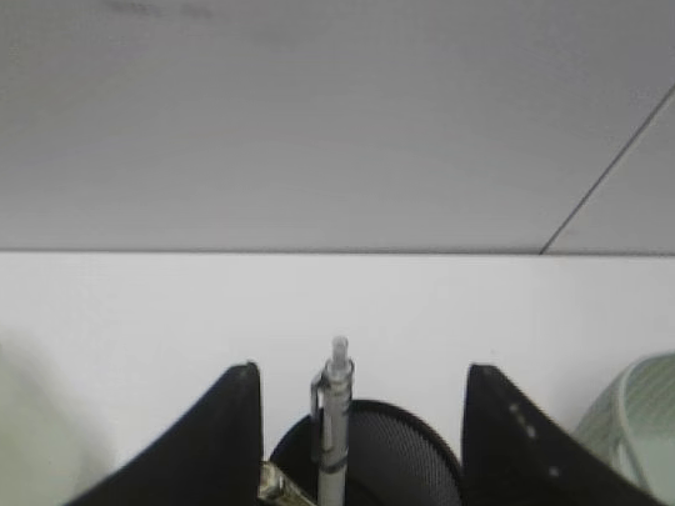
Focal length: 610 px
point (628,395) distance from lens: 0.320 metres
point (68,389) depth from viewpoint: 0.320 metres
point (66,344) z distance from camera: 0.333 metres
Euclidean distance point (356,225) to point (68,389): 0.181 metres
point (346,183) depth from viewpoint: 0.341 metres
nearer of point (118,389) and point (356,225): point (118,389)
